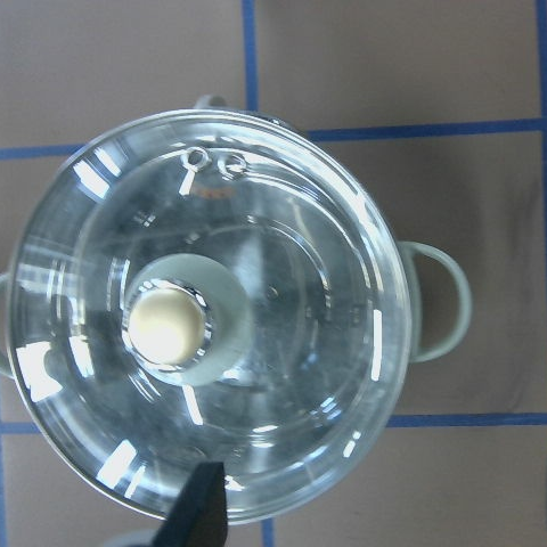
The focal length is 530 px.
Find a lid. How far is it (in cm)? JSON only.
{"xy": [210, 299], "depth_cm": 28.4}
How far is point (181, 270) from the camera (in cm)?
28.4
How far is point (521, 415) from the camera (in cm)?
43.8
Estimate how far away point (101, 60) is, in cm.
45.4
